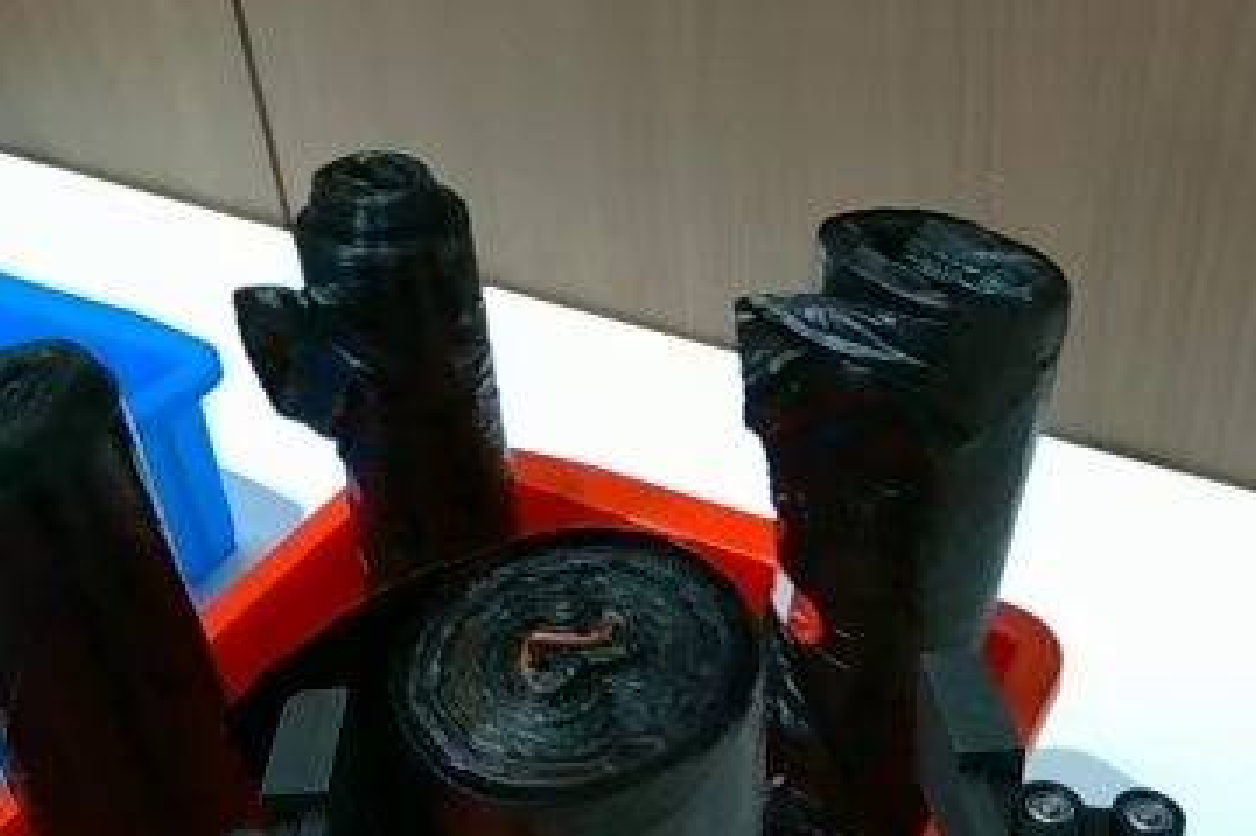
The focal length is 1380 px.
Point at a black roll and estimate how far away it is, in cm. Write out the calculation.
Position in the image: (376, 358)
Endpoints: (267, 388), (488, 350)
Apparent span = √((488 − 267)² + (388 − 350)²) = 224 px
Physical span ≈ 5.0 cm
Depth = focal length × physical span / apparent span = 1380 × 5.0 / 224 = 30.8 cm
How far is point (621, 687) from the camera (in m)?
0.163
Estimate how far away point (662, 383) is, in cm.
51.6
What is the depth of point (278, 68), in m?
0.602
